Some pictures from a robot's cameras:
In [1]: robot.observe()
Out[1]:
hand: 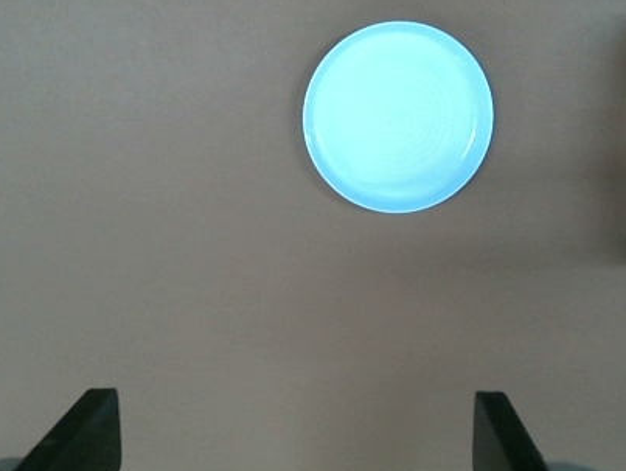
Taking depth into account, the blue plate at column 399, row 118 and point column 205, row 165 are 20 centimetres apart.
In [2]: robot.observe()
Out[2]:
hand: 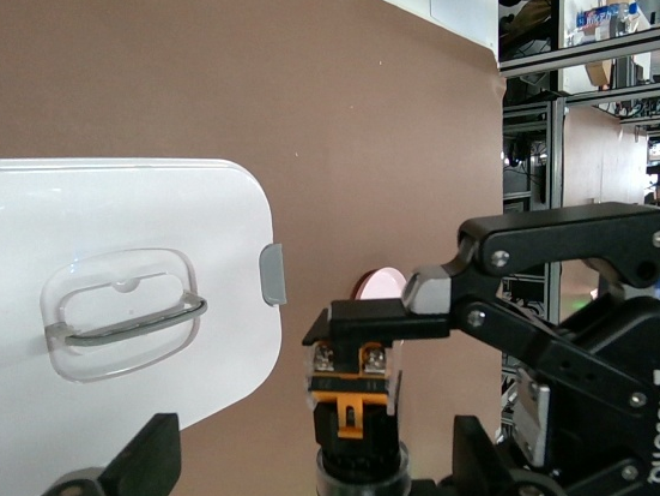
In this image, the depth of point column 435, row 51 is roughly 103 centimetres.
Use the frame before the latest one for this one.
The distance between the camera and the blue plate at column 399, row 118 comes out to 59 centimetres.
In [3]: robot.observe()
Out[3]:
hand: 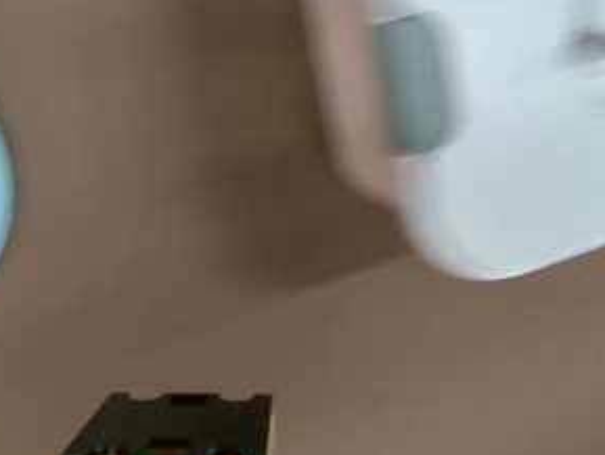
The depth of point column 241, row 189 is 54 centimetres.
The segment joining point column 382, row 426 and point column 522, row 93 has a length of 30 centimetres.
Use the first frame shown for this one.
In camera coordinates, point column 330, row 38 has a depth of 58 centimetres.
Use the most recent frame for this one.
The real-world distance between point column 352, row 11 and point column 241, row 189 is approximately 15 centimetres.
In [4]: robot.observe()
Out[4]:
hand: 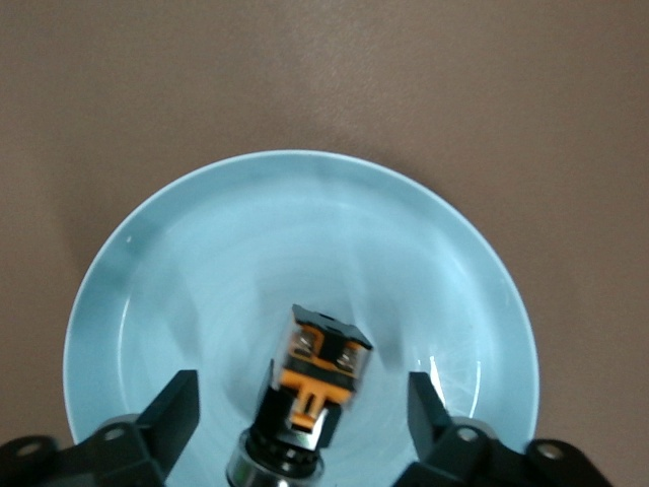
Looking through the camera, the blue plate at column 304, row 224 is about 16 centimetres away.
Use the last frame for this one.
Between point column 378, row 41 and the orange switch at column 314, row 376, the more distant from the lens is point column 378, row 41.
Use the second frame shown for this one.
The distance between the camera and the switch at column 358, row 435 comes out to 16 centimetres.
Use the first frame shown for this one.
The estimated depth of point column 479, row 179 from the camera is 61 centimetres.
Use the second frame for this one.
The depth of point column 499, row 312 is 16 centimetres.
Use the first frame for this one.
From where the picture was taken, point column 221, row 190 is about 62 centimetres away.
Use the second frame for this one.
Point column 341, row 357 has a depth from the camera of 16 centimetres.
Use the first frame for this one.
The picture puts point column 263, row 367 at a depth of 66 centimetres.
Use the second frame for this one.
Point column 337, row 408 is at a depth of 16 centimetres.
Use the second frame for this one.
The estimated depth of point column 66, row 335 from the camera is 34 centimetres.
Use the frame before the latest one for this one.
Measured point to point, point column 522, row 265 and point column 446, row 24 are 14 centimetres apart.
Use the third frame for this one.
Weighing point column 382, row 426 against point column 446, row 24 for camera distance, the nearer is point column 446, row 24.
